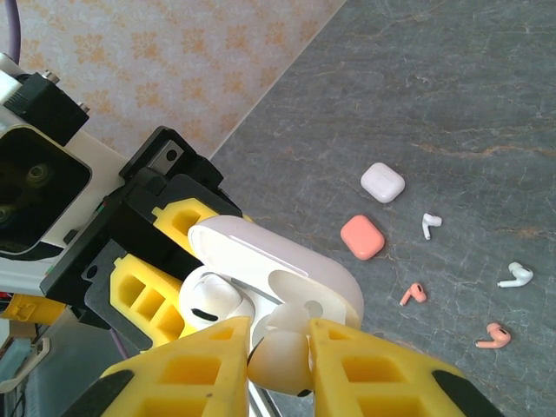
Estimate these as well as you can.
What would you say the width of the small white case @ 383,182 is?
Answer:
0.056m.
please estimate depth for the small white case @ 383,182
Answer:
0.463m.
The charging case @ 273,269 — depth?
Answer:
0.109m.
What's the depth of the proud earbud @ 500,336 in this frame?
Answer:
0.329m.
